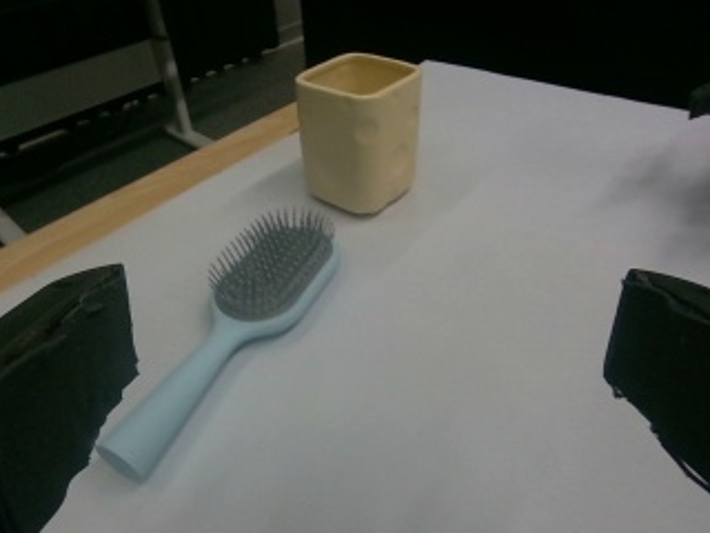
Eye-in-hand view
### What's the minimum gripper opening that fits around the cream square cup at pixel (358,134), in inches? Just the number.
3.9

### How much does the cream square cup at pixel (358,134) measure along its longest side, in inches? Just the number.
5.5

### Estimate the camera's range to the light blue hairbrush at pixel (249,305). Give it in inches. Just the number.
12.6

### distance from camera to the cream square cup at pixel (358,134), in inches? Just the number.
14.6

